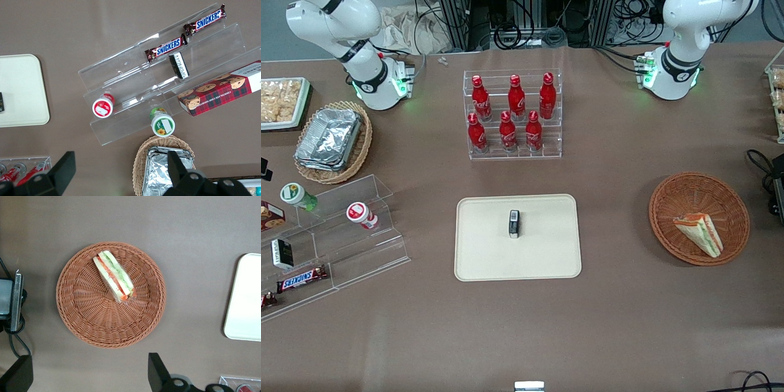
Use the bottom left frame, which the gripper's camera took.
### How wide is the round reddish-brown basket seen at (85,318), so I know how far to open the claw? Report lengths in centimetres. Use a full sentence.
The breadth of the round reddish-brown basket seen at (85,318) is about 29.0 centimeters.

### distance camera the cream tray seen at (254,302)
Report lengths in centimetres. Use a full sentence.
The distance between the lens and the cream tray seen at (254,302) is 59.6 centimeters.

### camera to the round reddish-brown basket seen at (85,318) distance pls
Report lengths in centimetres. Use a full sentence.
The camera sees the round reddish-brown basket seen at (85,318) at a depth of 58.1 centimeters.

